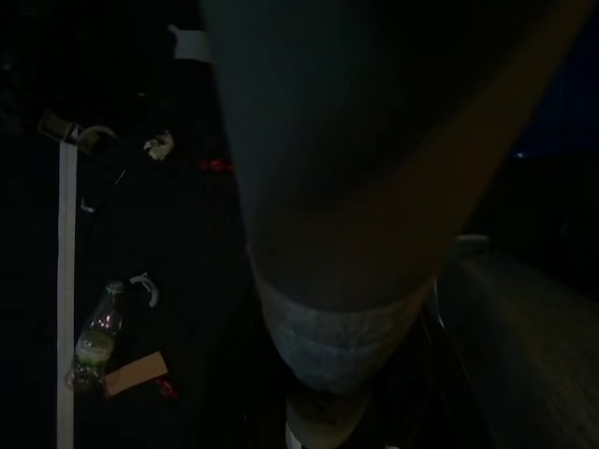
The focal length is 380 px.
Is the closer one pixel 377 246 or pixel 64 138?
pixel 377 246

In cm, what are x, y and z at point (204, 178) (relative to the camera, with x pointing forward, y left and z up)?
(60.1, 15.2, 7.4)

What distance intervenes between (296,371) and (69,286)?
70.3cm

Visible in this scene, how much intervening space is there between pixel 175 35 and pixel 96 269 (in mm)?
400

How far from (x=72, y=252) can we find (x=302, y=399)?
27.05 inches

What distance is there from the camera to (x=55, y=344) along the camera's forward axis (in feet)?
2.139

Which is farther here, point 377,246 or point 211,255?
point 211,255

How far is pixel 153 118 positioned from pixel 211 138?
101mm

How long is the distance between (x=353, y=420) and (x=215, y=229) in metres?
0.546

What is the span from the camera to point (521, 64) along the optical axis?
3.9 centimetres

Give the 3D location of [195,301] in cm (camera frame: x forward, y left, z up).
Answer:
(61.9, 17.2, -12.4)

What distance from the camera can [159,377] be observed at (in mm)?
639

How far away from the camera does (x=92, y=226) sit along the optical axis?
0.635m

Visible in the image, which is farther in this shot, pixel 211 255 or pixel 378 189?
pixel 211 255

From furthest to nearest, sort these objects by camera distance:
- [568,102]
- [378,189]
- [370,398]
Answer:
[568,102], [370,398], [378,189]

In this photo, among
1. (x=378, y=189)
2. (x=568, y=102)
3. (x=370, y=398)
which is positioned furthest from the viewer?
(x=568, y=102)

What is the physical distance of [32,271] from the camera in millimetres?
654

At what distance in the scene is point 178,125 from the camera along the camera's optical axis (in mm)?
595

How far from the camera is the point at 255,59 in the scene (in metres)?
0.043

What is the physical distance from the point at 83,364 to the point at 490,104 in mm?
717

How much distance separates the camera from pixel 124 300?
2.088 feet

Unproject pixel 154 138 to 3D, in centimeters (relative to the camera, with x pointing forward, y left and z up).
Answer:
(59.0, 22.7, 13.4)

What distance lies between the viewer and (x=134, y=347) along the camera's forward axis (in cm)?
63.9
